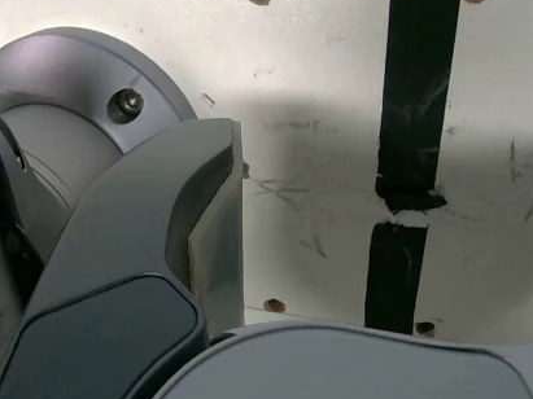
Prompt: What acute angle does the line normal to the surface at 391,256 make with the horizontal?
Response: About 90°.

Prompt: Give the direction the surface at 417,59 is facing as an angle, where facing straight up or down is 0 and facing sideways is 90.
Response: About 0°.

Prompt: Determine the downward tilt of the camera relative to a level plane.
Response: About 56°.

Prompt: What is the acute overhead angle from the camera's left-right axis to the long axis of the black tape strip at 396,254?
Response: About 88°.

